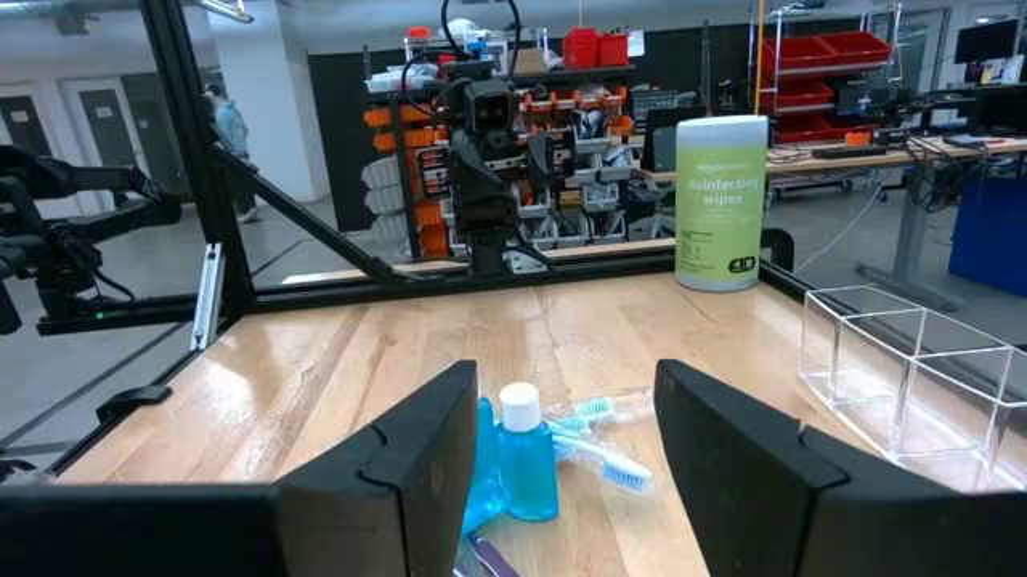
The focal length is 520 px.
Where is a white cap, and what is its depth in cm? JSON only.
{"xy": [519, 395], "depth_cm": 30.1}
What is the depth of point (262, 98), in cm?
493.6
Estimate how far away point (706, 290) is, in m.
0.675
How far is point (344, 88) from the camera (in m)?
4.069
